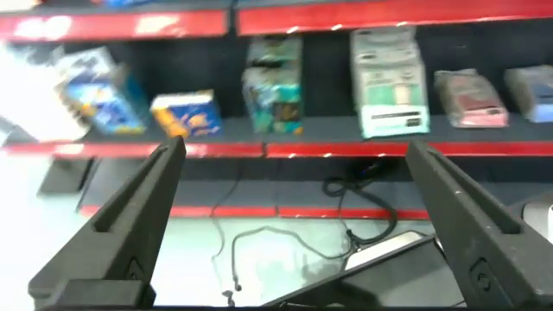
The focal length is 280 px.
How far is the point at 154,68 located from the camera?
0.874 metres

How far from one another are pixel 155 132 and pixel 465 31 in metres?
0.922

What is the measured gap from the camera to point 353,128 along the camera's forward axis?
81.0cm

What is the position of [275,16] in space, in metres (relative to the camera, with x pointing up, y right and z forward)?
(0.241, -0.004, 0.482)

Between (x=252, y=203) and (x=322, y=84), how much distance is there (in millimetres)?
500

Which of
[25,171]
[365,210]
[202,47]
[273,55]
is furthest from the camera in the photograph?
[25,171]

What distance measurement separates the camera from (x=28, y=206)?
1.243 metres

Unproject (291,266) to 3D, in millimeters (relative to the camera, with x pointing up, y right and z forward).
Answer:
(-404, 53, 1072)

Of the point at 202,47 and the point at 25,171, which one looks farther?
the point at 25,171

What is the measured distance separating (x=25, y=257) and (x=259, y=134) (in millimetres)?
1107

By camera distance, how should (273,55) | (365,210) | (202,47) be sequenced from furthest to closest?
(365,210), (202,47), (273,55)

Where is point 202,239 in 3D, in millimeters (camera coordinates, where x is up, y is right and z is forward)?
(-317, -294, 1117)

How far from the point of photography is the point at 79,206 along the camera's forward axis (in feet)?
3.635

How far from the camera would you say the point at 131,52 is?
83.4cm

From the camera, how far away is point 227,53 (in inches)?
32.54

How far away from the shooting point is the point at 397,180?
109.4cm

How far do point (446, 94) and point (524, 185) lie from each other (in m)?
0.561

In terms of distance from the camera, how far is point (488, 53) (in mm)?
829

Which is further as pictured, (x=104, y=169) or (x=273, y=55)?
(x=104, y=169)

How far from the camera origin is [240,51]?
82.1cm

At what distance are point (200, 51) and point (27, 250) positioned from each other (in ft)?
3.573

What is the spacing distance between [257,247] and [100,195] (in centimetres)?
65.7
